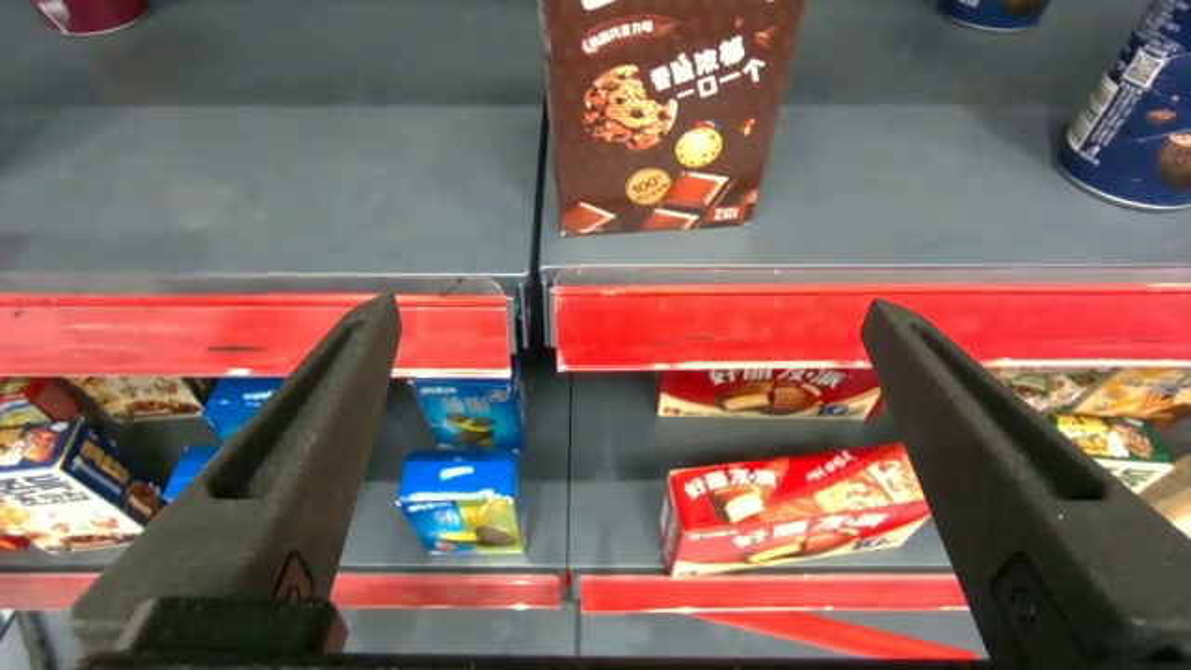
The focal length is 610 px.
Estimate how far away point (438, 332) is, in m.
0.28
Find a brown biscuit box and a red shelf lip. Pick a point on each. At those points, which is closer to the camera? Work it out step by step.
Brown biscuit box: at (667, 67), depth ≈ 23.1 cm
Red shelf lip: at (196, 334), depth ≈ 27.8 cm
Comparison: 23.1 < 27.8
Answer: brown biscuit box
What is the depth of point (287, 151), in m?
0.34
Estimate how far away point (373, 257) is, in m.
0.28
